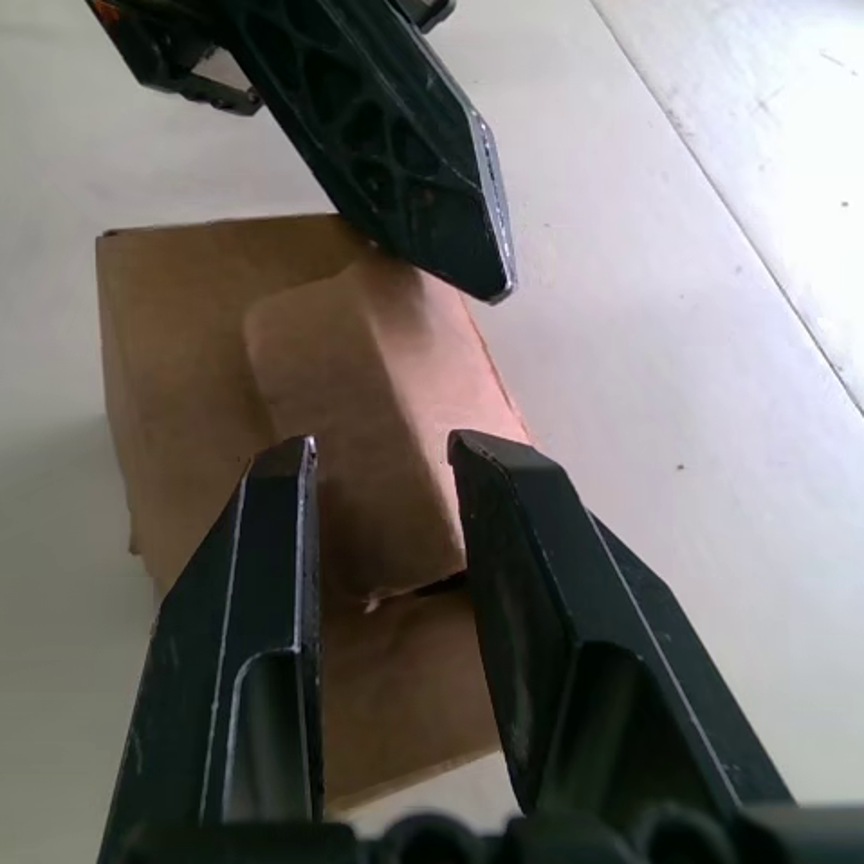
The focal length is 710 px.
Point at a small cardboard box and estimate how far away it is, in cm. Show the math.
Location: (257, 332)
Edges: (299, 216), (347, 806)
Size in pixels = sqrt((347 - 299)^2 + (806 - 216)^2) = 592 px
True size: about 10.0 cm
Depth = focal length * true size / size in pixels = 710 * 10.0 / 592 = 12.0 cm
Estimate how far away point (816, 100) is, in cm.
31.4
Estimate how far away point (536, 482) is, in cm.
7.7
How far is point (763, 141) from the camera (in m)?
0.291
